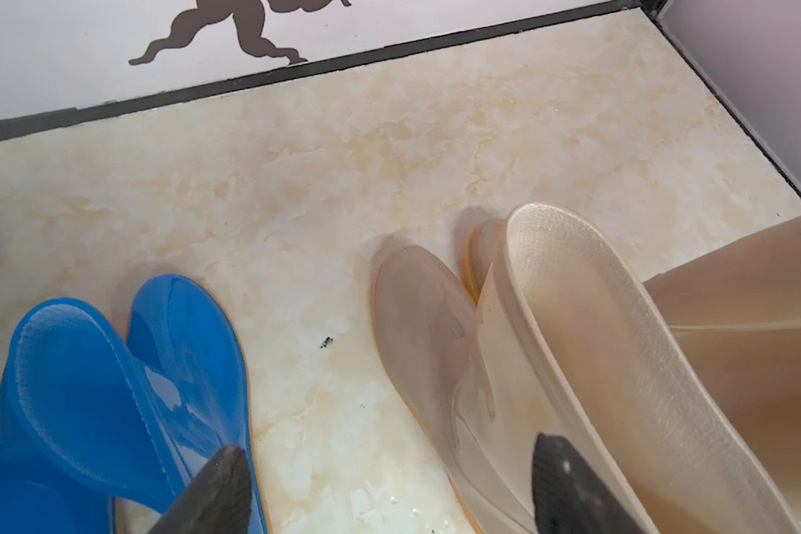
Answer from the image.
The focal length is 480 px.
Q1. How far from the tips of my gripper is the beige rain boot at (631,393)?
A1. 5.7 inches away.

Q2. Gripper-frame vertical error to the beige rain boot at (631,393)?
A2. Move the gripper 2.6 inches down.

